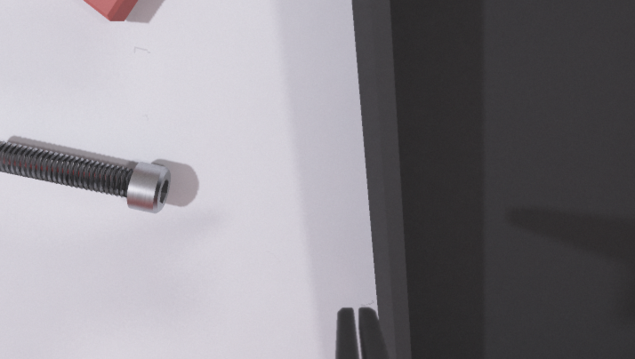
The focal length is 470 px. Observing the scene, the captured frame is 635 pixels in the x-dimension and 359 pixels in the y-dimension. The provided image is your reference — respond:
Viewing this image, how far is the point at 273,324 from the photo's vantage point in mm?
214

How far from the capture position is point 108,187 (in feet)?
0.58

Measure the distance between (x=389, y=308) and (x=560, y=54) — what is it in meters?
0.11

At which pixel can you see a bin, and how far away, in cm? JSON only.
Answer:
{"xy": [531, 172], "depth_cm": 19.0}

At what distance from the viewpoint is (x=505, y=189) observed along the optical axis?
19.2 centimetres

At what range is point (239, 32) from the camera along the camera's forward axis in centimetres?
17.5

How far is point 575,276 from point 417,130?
0.320ft

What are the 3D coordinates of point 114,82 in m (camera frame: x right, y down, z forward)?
(-0.077, -0.037, 0.180)

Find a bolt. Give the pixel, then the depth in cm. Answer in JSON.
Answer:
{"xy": [79, 172], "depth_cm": 17.7}

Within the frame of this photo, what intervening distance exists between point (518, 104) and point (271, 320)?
0.454 feet

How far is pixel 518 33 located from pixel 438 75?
0.105 feet

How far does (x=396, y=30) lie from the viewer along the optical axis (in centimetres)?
17.2

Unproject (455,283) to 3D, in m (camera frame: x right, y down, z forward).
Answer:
(0.060, 0.045, 0.205)

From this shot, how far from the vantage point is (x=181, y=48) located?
0.18 metres

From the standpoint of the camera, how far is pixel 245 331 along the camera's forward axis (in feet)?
0.71

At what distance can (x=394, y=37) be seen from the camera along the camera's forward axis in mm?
173
